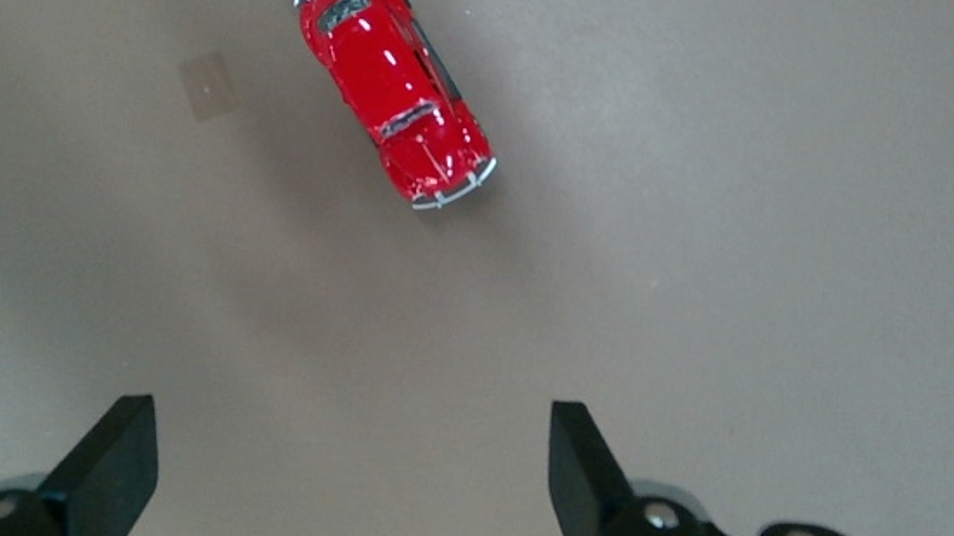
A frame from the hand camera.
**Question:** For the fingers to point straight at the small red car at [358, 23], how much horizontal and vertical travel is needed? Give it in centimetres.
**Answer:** Left by 0.6 cm, up by 10.7 cm

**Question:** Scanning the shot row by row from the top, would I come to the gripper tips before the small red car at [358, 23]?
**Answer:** No

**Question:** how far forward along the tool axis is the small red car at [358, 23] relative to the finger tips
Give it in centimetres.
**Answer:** 11.9 cm

